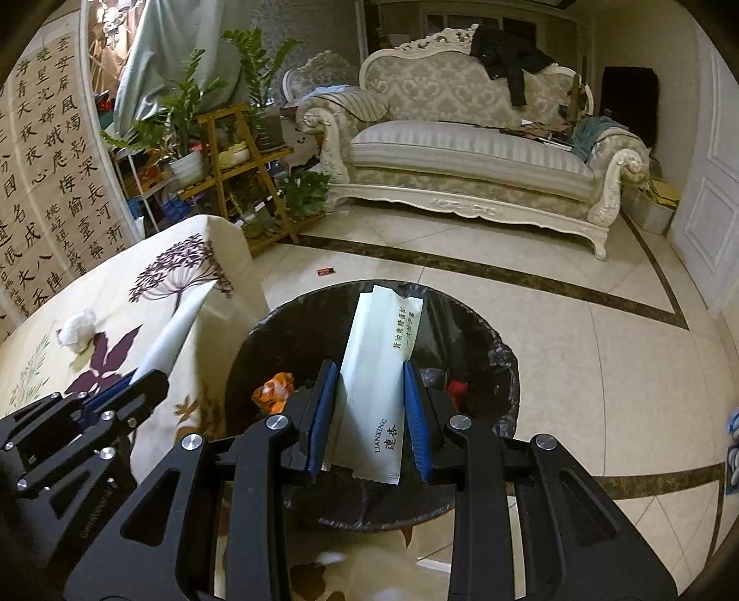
Question: Need to know if the black-lined trash bin located at x=490, y=352 is further from the camera than the pale printed wrapper located at x=379, y=384.
Answer: Yes.

Question: what is distance of the spot at x=180, y=461 to the camera
Answer: 5.4 centimeters.

Question: Which is the closer of the two, the spot at x=357, y=88 or the spot at x=296, y=471?
Answer: The spot at x=296, y=471.

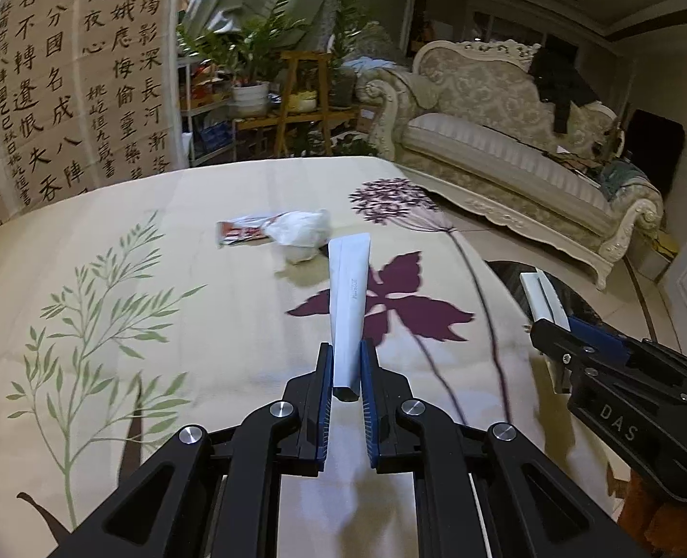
Question: Need to know if the spot at x=541, y=301 is further from the camera than the flowered tablecloth located at x=160, y=300.
Answer: No.

Question: what is distance of the crumpled white tissue located at x=301, y=232 to the camera
Answer: 22.6 centimeters.

Question: Which is the closer of the two, the long flat white packet located at x=350, y=307 or the spot at x=240, y=399?
Answer: The long flat white packet located at x=350, y=307.

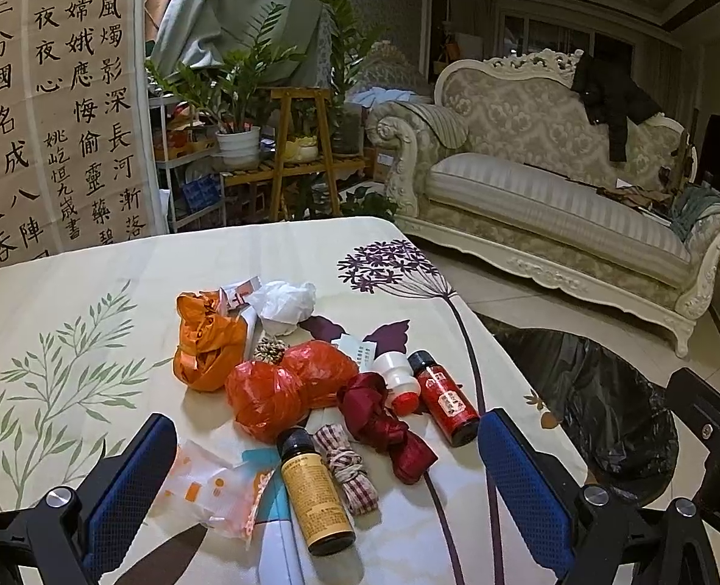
Question: Need to know if the cream carved sofa located at x=566, y=195 is further from the camera than the floral-clothed worktop located at x=17, y=329.
Answer: Yes.

Question: what is distance of the spot at x=279, y=560 to the camera
Answer: 13.8 centimeters.

Question: Which is the closer of the two, the spot at x=52, y=200 or the spot at x=498, y=216?
Answer: The spot at x=52, y=200.

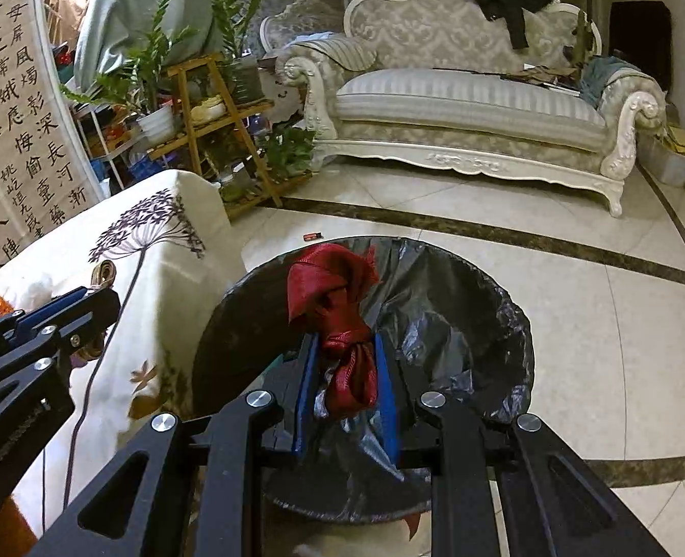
Question: Need to know if the tiled floor located at x=602, y=316 is further from the camera than the knotted dark red ribbon located at x=334, y=305.
Answer: Yes.

Question: what is distance of the trash bin located at x=449, y=321 to the camera
Answer: 29.8 centimeters.

Question: Which is the closer of the two, the spot at x=395, y=288 or the spot at x=308, y=287?
Answer: The spot at x=308, y=287.

